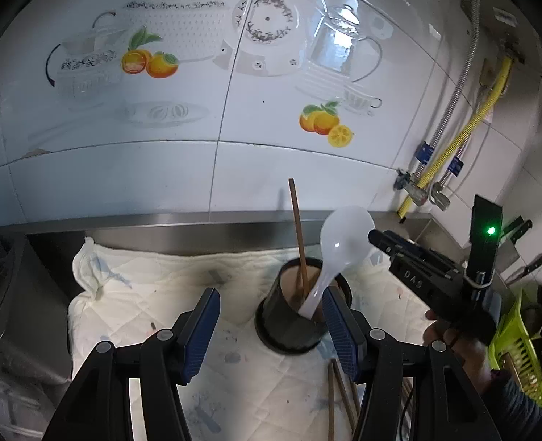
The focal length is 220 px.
How far is the spot at pixel 239,384 from me, looking through this camera, in centimeters?
Answer:
I'd estimate 23.8 cm.
How far off is the black holder at pixel 294,315 from whoever took this picture, in centimeters?
Answer:
Looks like 23.3 cm.
Order the spot at pixel 456,211 and the white spoon at pixel 337,251 by distance to the camera: which is closest?
Answer:
The white spoon at pixel 337,251 is in front.
Please tell me the depth of the spot at pixel 207,164 as seen from the camera. Report lengths in centimeters.
Answer:
Somewhere near 27.5 cm.
